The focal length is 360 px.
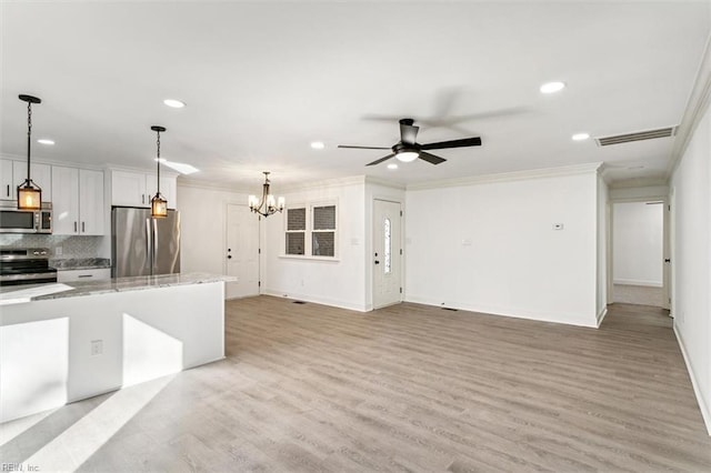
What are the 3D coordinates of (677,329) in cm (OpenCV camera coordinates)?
(460, 133, 509)

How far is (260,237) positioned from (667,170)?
8.01 m

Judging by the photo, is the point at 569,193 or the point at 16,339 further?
the point at 569,193

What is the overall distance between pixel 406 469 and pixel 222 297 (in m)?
2.82

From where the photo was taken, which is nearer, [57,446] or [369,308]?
[57,446]

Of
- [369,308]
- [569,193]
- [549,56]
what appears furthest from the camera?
[369,308]

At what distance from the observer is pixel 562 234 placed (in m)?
5.75

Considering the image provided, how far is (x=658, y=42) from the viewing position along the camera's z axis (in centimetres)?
212

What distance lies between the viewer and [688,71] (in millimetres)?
2471

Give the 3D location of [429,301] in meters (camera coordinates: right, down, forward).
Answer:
(1.51, 1.33, 7.29)

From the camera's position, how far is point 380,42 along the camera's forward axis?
2121 millimetres

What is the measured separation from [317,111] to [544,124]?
2.31 m

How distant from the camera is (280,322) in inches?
228

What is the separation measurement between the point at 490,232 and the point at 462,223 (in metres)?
0.55

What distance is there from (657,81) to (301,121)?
2927mm

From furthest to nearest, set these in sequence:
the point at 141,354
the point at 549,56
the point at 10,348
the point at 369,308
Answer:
the point at 369,308 → the point at 141,354 → the point at 10,348 → the point at 549,56

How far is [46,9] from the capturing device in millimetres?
1816

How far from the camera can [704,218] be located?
2.93 m

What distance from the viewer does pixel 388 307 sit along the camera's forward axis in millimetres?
7098

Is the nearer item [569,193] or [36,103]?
[36,103]

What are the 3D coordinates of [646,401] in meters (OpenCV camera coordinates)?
(2.49, 1.41, 3.05)

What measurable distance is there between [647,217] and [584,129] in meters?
8.34

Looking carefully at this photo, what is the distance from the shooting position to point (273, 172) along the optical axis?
6.28 m
